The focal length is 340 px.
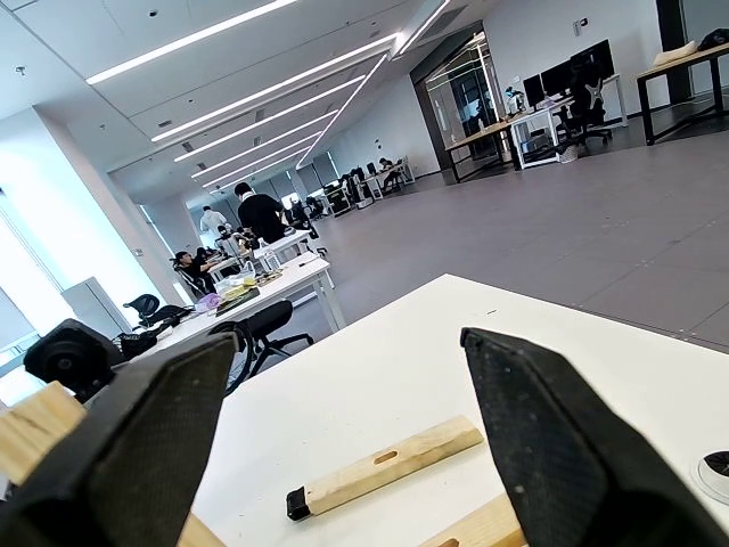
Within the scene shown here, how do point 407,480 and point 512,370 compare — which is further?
point 407,480

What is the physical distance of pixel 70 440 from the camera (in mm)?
57

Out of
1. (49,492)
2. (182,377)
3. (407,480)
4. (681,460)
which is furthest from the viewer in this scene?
(407,480)

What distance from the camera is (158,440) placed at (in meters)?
0.065

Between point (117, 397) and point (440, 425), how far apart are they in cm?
37.0

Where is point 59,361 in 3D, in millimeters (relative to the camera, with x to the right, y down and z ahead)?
(-198, 38, 229)

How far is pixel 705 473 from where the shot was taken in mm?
257

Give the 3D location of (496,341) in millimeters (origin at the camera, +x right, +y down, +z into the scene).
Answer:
(33, 9, 82)

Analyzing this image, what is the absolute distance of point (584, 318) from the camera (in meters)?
0.479

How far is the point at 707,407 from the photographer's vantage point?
11.86 inches

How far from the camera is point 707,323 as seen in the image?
123.8cm

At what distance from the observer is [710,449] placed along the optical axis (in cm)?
27.0

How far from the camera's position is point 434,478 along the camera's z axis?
0.356m

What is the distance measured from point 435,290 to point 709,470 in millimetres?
582

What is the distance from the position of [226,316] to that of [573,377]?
1506 millimetres

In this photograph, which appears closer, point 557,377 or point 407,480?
point 557,377

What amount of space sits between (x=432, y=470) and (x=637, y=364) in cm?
25.2

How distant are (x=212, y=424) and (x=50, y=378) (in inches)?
8.66

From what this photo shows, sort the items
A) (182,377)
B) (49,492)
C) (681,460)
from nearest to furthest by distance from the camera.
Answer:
1. (49,492)
2. (182,377)
3. (681,460)

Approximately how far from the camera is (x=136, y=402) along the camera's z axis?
0.201ft

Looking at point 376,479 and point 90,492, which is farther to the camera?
point 376,479

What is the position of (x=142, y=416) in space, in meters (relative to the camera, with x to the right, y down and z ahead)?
(-0.038, 0.020, 0.061)
